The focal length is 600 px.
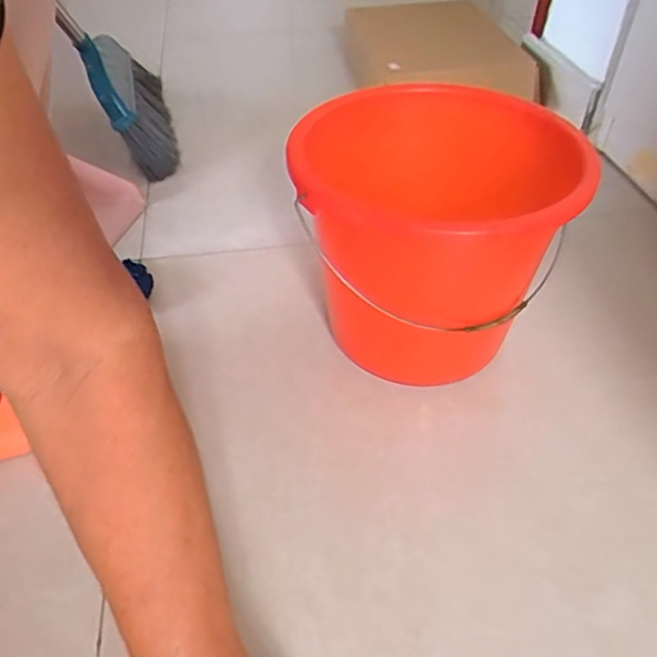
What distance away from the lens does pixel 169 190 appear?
0.87 meters

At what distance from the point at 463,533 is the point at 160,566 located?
26.9 cm

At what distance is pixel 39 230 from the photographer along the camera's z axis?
22.9 cm

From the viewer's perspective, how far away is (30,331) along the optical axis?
245mm

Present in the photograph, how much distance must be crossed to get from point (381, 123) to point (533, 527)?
0.39 metres

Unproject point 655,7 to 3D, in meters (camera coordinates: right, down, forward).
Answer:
(0.380, -0.373, 0.692)

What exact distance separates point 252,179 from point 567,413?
0.54 metres

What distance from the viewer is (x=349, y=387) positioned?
0.59m

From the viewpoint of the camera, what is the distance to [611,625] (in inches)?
16.67

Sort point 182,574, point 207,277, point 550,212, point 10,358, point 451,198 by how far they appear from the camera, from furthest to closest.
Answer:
point 207,277 > point 451,198 > point 550,212 > point 182,574 > point 10,358

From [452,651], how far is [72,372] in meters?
0.32

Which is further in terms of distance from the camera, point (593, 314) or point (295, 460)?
point (593, 314)

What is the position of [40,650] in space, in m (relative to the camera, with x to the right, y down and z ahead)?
(-0.201, 0.224, 0.415)

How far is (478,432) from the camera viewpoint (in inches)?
21.56

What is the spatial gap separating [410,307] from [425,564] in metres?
0.20

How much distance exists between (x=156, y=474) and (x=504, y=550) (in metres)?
0.30

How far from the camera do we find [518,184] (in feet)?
1.92

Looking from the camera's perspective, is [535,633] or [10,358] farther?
[535,633]

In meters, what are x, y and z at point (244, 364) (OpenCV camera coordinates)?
(-0.088, 0.038, 0.619)

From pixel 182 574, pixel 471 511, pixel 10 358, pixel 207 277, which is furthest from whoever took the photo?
pixel 207 277

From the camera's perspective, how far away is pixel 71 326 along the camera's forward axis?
25.2cm

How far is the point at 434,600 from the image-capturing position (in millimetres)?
434

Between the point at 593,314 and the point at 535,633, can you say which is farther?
the point at 593,314
